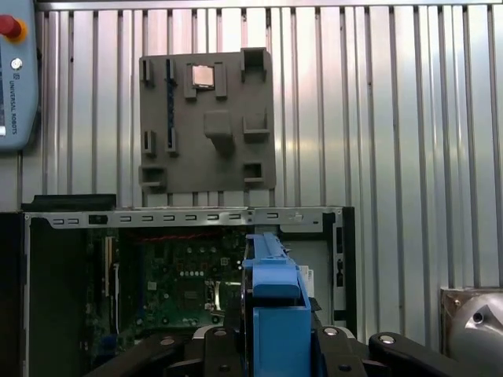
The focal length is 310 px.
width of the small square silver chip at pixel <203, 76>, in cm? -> Roughly 3.1 cm.
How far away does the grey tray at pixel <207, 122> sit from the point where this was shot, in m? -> Roughly 0.344 m.
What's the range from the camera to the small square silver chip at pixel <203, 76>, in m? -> Roughly 0.478 m.
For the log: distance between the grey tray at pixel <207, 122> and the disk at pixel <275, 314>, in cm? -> Roughly 26.5 cm.
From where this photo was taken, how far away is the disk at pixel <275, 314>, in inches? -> Roughly 4.6 in.
